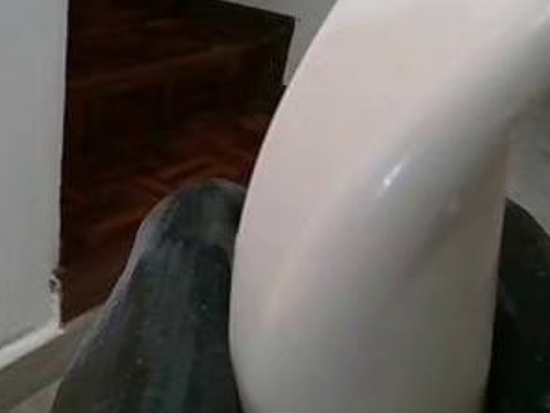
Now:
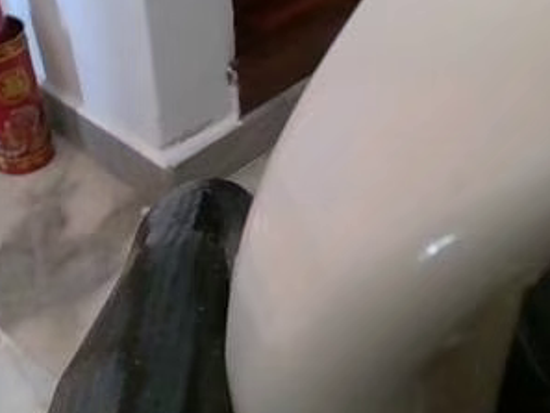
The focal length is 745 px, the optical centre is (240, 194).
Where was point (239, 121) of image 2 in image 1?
[60, 329]
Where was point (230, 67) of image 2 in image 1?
[53, 275]
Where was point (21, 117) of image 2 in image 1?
out of view
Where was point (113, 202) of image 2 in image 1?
out of view
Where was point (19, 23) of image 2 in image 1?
out of view
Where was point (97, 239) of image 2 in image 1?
out of view
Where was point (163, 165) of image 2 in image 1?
out of view
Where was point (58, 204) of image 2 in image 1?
out of view
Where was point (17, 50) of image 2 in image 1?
out of view
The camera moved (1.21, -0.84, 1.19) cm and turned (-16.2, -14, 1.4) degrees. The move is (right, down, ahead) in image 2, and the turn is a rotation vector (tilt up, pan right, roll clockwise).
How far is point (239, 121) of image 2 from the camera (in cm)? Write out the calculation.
Match in image 1: (60, 329)
Lens distortion: small
Without the rotation = (60, 329) rotated by (16.2, 14, -1.4) degrees = (248, 117)
Parallax in x = 248 - 239 = 9 px, too small to triangulate
Depth by eye ≈ 106.6 cm
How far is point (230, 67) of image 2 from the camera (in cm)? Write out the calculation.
Match in image 1: (53, 275)
Lens distortion: small
Without the rotation = (53, 275) rotated by (16.2, 14, -1.4) degrees = (239, 65)
Parallax in x = 239 - 230 = 9 px, too small to triangulate
Depth by eye ≈ 102.0 cm
